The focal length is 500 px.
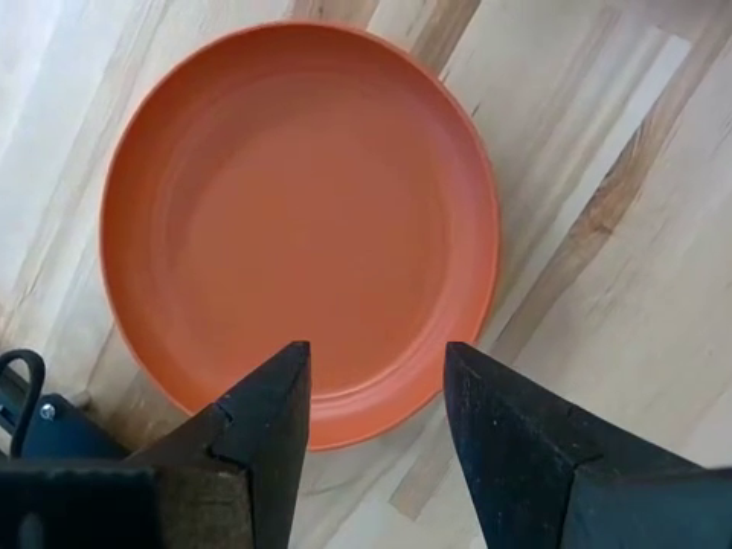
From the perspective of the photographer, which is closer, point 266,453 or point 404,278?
point 266,453

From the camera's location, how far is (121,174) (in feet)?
0.81

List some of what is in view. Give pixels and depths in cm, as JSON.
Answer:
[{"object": "orange-red plate", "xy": [299, 226], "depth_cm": 25.2}]

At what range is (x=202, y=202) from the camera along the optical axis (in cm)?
26.2

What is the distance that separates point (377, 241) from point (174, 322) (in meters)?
0.12

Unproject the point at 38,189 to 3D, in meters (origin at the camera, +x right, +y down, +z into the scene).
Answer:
(-0.205, -0.053, 0.297)

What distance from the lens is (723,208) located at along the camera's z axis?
21.4 cm

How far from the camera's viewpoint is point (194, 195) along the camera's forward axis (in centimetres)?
26.1

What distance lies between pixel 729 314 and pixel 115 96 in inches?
12.99

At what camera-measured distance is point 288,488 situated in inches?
3.14

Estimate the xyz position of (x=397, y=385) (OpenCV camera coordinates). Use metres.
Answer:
(0.015, 0.053, 0.237)

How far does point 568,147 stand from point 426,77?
7.2 centimetres

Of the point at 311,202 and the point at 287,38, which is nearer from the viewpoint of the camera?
the point at 287,38

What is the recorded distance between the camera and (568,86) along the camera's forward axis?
225 mm

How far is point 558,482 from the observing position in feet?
0.21

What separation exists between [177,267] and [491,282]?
166mm

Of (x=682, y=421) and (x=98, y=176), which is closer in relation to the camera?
(x=682, y=421)

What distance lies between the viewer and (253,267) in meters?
0.26
